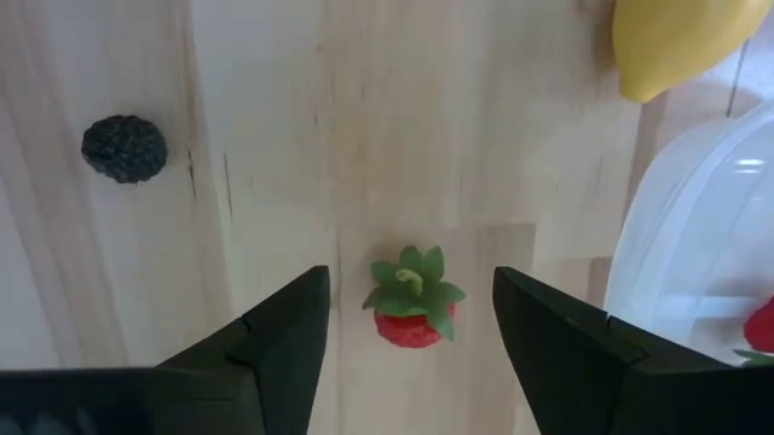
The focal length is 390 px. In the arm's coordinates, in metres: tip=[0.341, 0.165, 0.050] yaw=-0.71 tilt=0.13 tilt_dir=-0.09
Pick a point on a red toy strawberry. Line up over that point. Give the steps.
Red toy strawberry: at (413, 300)
Spot straight below the gripper: (394, 221)
Gap right in the image ≈ 0.005 m
Gap up in the image ≈ -0.024 m
Image right, in the arm's axes = (cos(yaw), sin(yaw)) = (cos(-0.71), sin(-0.71)) = (0.758, -0.652)
Image up, in the arm's axes = (-sin(yaw), cos(yaw)) = (0.652, 0.758)
Move = gap right · image right + gap up · image up = 0.005 · (0.758, -0.652) + (-0.024) · (0.652, 0.758) = (-0.012, -0.021) m
New position = tip + move = (0.341, 0.165) + (-0.012, -0.021) = (0.329, 0.144) m
Distance to move = √((-0.012)² + (-0.021)²) = 0.024 m
Lined up already (within 0.02 m)? 0.024 ≥ 0.02, so no
